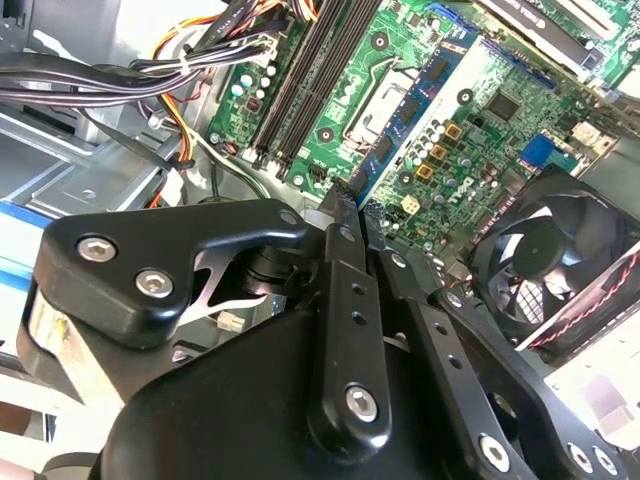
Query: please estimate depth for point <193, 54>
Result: 215 mm
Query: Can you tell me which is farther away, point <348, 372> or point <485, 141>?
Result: Point <485, 141>
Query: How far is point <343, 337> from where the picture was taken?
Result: 75 mm
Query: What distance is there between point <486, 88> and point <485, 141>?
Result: 40 mm
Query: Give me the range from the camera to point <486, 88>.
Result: 284 mm
